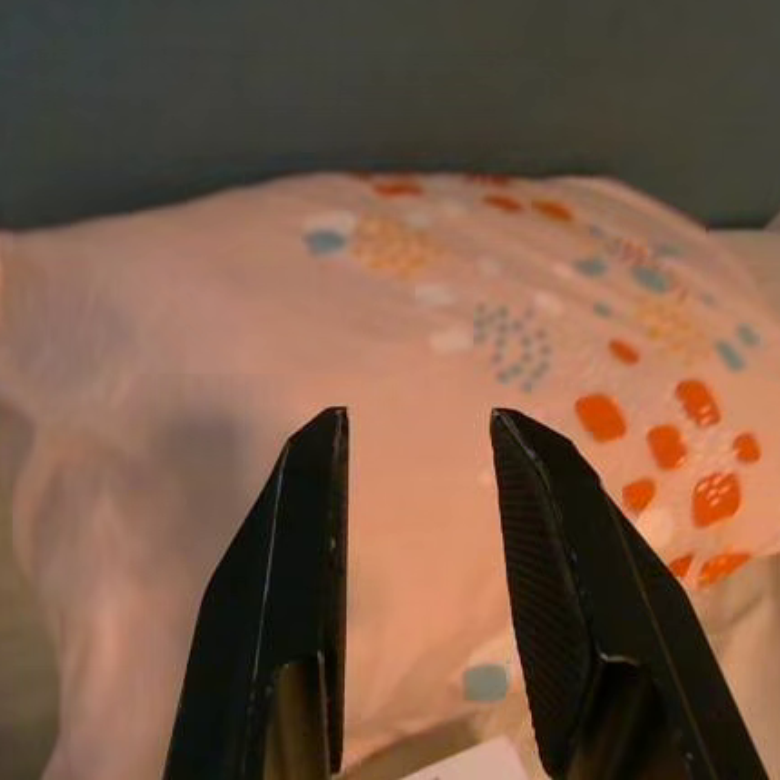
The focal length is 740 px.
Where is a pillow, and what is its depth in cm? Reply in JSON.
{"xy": [149, 352], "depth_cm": 40.8}
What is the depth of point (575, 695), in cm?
7.2
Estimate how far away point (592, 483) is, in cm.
8.9
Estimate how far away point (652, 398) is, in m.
0.442
